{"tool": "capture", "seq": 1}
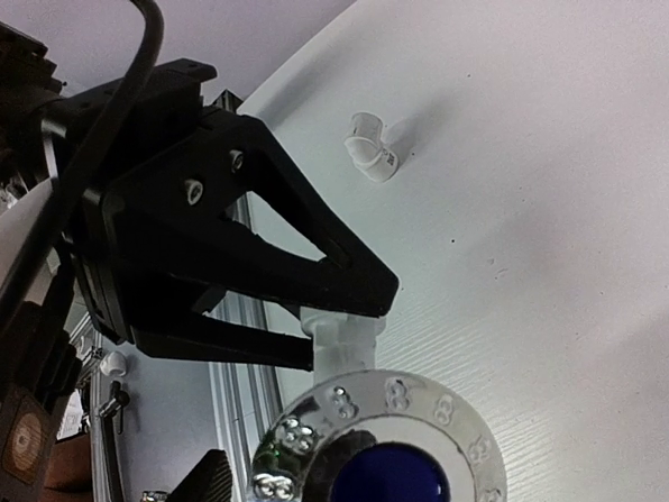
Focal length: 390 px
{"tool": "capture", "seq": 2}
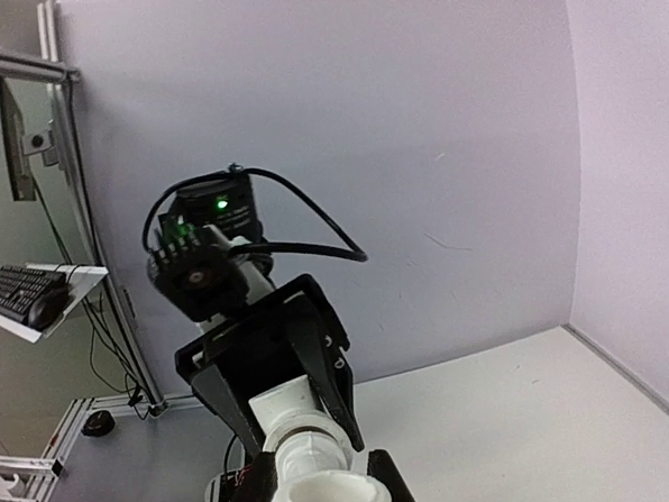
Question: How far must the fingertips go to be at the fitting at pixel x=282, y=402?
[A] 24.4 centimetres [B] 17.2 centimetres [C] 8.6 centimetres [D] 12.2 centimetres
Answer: C

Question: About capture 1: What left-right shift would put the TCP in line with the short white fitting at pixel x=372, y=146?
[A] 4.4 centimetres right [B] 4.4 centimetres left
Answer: A

